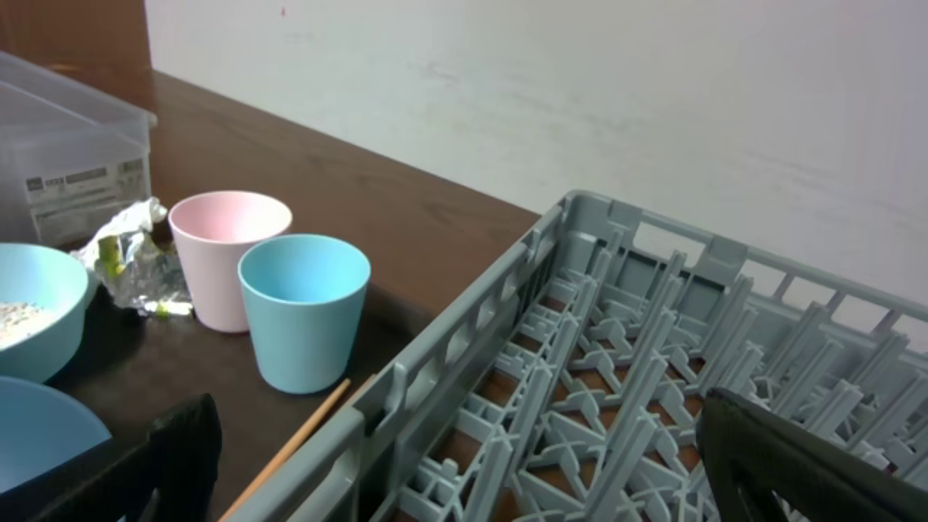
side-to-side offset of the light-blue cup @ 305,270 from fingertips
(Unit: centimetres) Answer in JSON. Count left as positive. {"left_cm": 10.5}
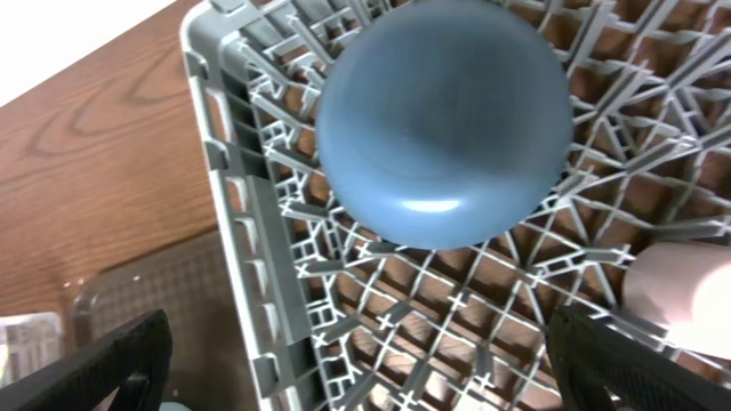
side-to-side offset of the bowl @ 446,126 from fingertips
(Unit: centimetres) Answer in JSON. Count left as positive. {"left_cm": -5.5}
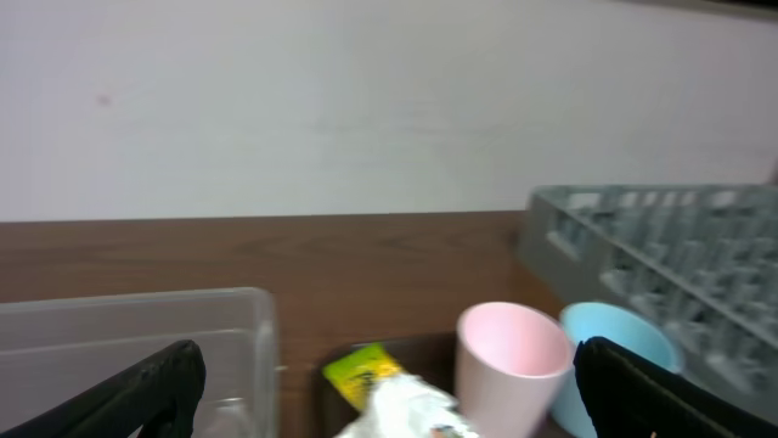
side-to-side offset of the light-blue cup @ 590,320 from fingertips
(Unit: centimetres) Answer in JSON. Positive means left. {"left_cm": -15.7}
